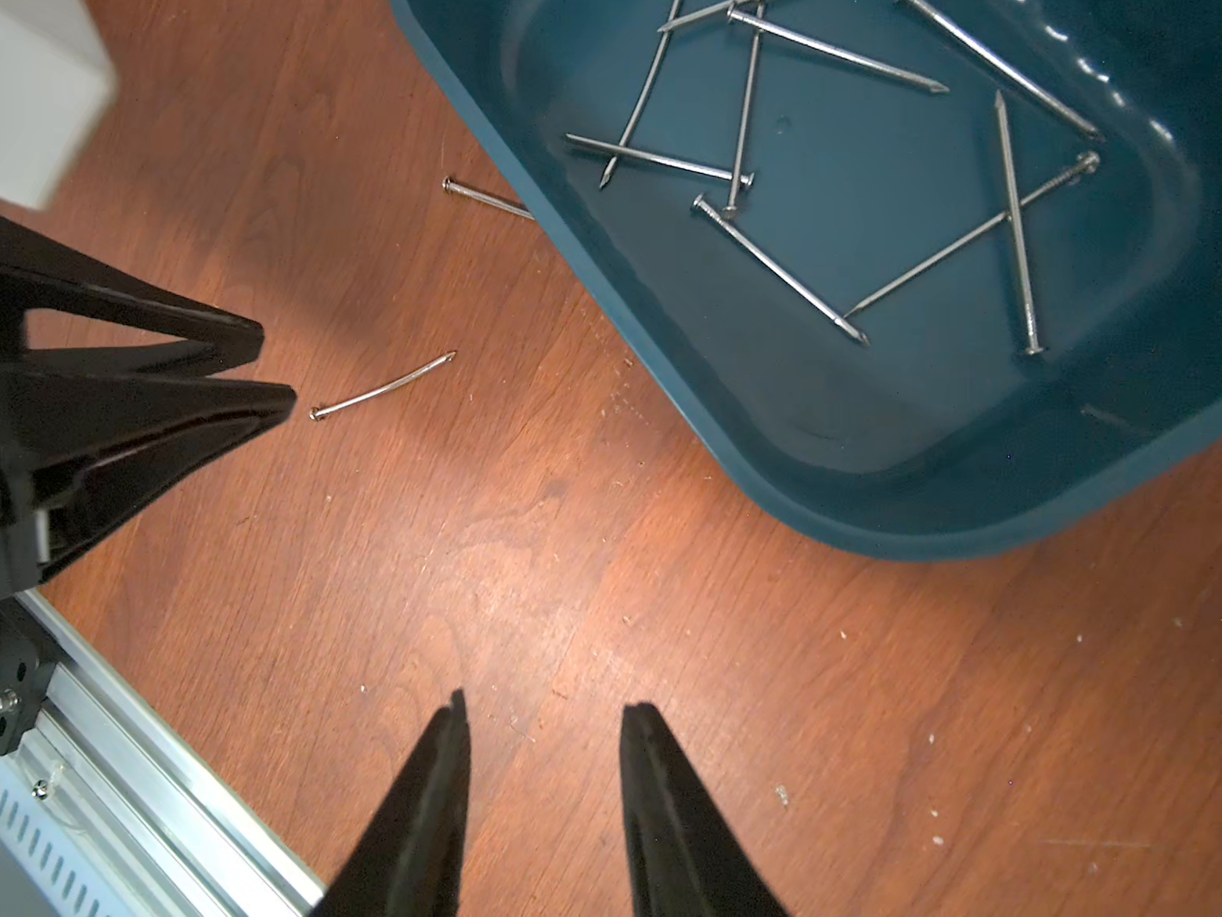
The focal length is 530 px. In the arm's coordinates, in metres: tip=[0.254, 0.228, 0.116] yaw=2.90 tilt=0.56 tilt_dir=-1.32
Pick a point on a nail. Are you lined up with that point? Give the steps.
Nail: pixel (697, 203)
Where the gripper would land: (636, 590)
Gap right in the image ≈ 0.023 m
Gap up in the image ≈ 0.131 m
Image right, in the arm's axes = (cos(yaw), sin(yaw)) = (cos(2.90), sin(2.90)) = (-0.971, 0.239)
Image up, in the arm's axes = (-sin(yaw), cos(yaw)) = (-0.239, -0.971)
Move = gap right × image right + gap up × image up = 0.023 × (-0.971, 0.239) + 0.131 × (-0.239, -0.971) = (-0.054, -0.122) m
Goal = tip + move = (0.254, 0.228) + (-0.054, -0.122) = (0.200, 0.106) m
Distance to move = √((-0.054)² + (-0.122)²) = 0.133 m
Lined up (within 0.02 m)? 0.133 ≥ 0.02, so no
